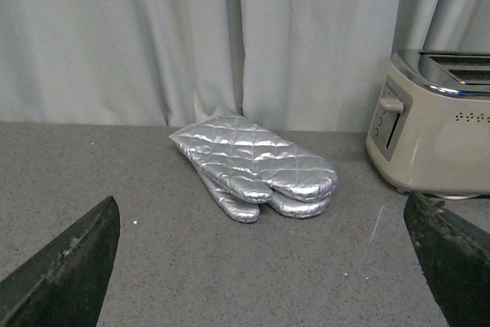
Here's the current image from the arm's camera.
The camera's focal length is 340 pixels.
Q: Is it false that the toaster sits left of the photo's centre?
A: yes
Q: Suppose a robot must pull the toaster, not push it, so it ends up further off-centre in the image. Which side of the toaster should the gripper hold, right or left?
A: right
